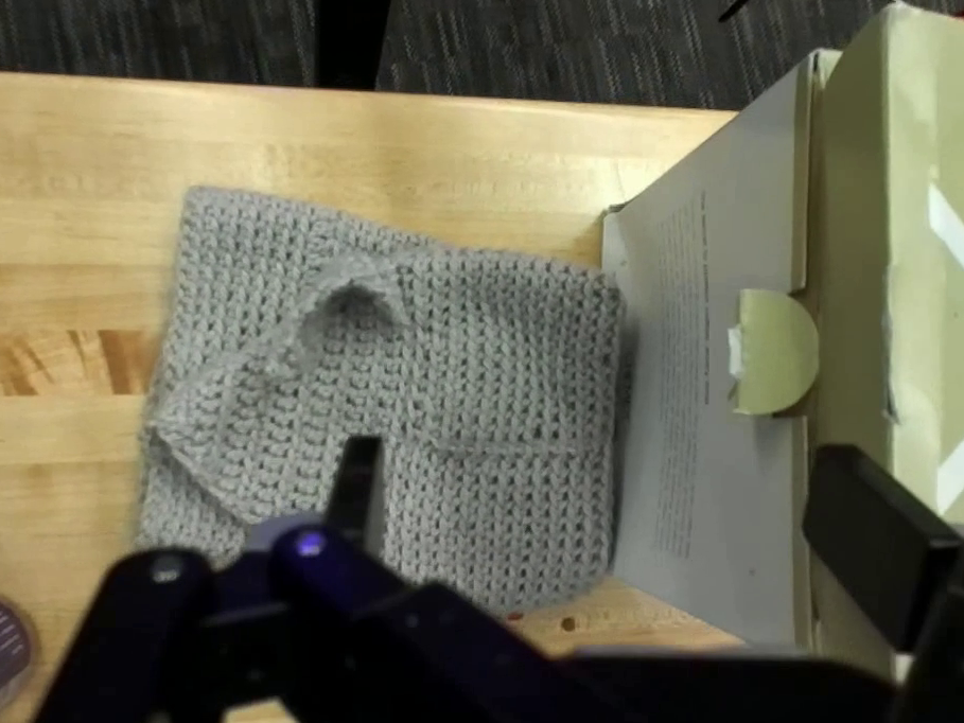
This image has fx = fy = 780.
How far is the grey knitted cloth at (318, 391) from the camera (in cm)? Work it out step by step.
True size ≈ 18.4 cm
Edge pixels: (157, 362), (616, 447)
Size in pixels = √((616 - 157)² + (447 - 362)²) = 467 px
Distance from the camera = focal length × true size / size in pixels = 780 × 18.4 / 467 = 30.7 cm
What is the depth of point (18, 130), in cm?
31.0
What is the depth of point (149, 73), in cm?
117.3
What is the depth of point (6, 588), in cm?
30.6
